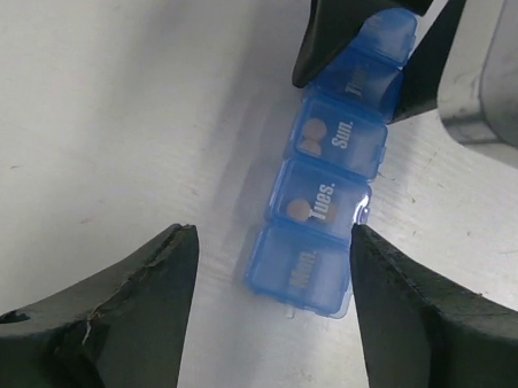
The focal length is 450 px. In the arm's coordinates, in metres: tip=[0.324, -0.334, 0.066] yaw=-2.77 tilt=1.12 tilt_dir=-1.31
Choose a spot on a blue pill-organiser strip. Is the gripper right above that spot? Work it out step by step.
Blue pill-organiser strip: at (321, 195)
Going straight down, the gripper lands at: (257, 242)
Error right in the image ≈ 0.024 m
Error up in the image ≈ 0.018 m
Image right, in the arm's axes = (cos(yaw), sin(yaw)) = (cos(-2.77), sin(-2.77)) = (-0.932, -0.363)
Image up, in the arm's axes = (-sin(yaw), cos(yaw)) = (0.363, -0.932)
Move = error right × image right + error up × image up = 0.024 × (-0.932, -0.363) + 0.018 × (0.363, -0.932) = (-0.016, -0.025) m
Goal = tip + move = (0.324, -0.334) + (-0.016, -0.025) = (0.308, -0.359) m
Length of the move = √((-0.016)² + (-0.025)²) = 0.030 m
Lined up (within 0.02 m)? 0.030 ≥ 0.02, so no
